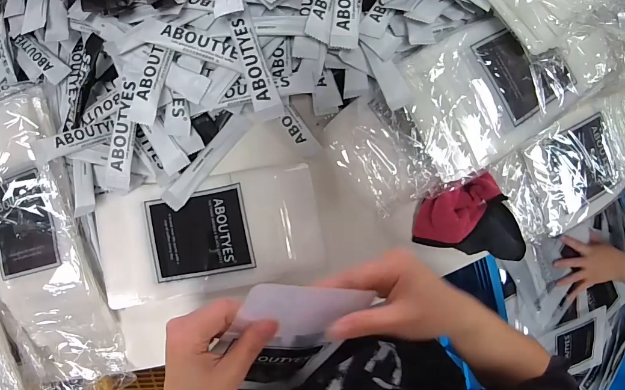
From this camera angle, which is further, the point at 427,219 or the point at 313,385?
the point at 427,219

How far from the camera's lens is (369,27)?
1.021 feet

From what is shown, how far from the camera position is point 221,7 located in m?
0.265

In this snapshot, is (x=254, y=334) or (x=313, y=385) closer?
(x=254, y=334)

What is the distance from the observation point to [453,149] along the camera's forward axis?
32.4 centimetres

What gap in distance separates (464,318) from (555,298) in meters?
0.404

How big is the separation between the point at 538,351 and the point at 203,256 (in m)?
0.360

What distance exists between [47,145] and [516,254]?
0.487 metres

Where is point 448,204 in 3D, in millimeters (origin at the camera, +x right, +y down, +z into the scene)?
(135, 10, 349)

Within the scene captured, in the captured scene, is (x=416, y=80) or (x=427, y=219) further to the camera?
(x=427, y=219)

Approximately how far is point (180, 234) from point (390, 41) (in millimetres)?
278

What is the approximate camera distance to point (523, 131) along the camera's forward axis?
31.1 cm

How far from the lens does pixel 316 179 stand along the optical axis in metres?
0.378

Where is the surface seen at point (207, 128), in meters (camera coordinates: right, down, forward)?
(-0.107, -0.068, 0.365)

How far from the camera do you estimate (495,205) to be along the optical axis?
0.375 metres

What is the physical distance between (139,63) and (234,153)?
13.6cm

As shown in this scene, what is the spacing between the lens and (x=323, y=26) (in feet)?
1.001

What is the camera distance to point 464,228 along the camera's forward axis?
0.357 meters

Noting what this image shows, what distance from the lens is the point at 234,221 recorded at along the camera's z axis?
1.193 ft

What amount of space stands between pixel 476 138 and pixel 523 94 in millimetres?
70

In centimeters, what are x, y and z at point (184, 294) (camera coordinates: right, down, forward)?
(-12.8, 10.3, 35.2)
